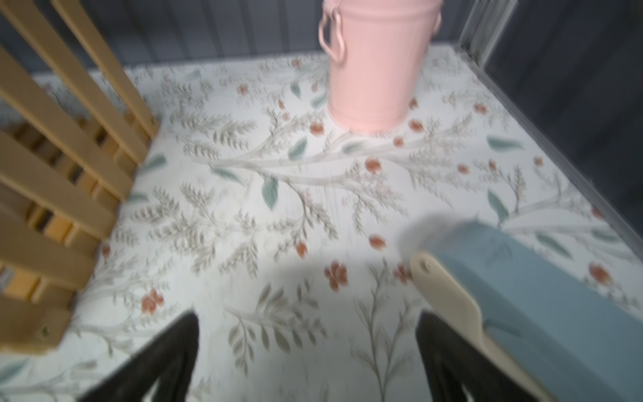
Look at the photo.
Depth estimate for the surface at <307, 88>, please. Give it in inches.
Approximately 11.8 in.
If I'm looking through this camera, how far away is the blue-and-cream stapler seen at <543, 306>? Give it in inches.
4.0 in or so.
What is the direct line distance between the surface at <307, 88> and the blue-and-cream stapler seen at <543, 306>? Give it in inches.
Straight line: 11.4 in.
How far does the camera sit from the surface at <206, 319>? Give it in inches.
5.8 in or so.
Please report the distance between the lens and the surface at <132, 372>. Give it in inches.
Its depth is about 2.4 in.
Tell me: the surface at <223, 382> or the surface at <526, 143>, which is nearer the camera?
That would be the surface at <223, 382>.
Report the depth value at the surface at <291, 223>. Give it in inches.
It's 7.2 in away.
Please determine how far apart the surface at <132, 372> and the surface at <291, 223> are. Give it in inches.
It comes to 5.1 in.
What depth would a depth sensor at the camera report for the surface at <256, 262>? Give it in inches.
Roughly 6.6 in.
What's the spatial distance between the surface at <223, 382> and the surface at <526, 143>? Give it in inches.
Close to 12.8 in.
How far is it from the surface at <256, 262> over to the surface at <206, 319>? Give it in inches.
About 1.8 in.
